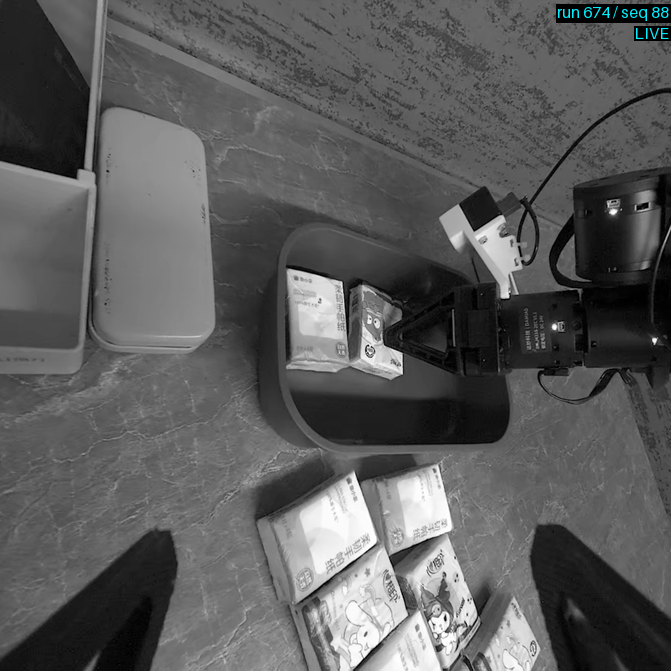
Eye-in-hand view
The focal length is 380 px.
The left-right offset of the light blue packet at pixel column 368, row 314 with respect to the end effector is 1.2 cm to the right.
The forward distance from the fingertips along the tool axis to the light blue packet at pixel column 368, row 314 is 24.4 cm.
